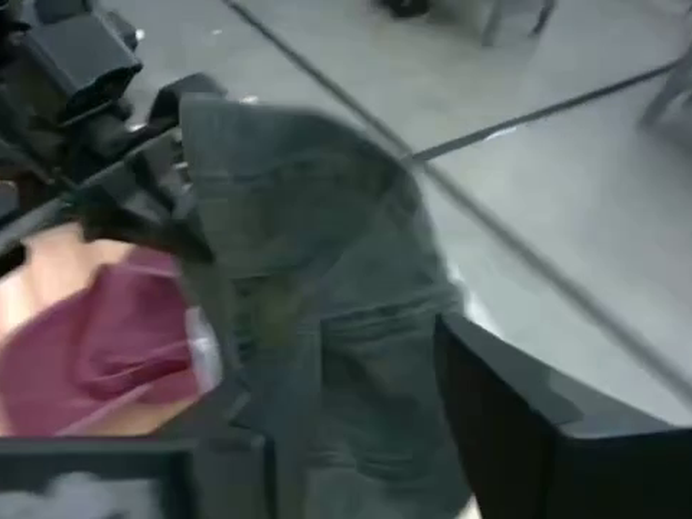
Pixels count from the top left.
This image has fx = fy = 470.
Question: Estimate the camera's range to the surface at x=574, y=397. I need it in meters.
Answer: 0.07m

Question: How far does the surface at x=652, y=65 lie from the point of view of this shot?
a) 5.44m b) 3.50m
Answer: b

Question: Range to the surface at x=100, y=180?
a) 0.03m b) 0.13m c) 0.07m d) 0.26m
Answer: d

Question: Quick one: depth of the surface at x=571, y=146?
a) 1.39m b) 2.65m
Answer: b

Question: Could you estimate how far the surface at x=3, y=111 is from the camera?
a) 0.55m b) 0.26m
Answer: b

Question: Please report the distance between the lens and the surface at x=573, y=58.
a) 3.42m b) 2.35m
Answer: a

